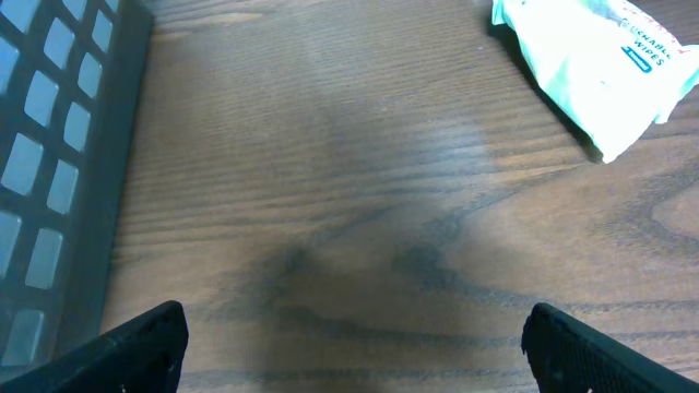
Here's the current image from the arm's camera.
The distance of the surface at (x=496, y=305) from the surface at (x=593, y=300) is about 4.4 cm.
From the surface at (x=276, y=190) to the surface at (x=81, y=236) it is 10.6 cm.
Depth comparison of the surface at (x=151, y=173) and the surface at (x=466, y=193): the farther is the surface at (x=151, y=173).
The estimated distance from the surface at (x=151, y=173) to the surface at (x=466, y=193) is 20.1 cm.
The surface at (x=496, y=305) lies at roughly 17.1 cm from the camera.
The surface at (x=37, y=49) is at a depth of 17.1 cm.
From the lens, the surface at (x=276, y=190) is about 21.5 cm away.
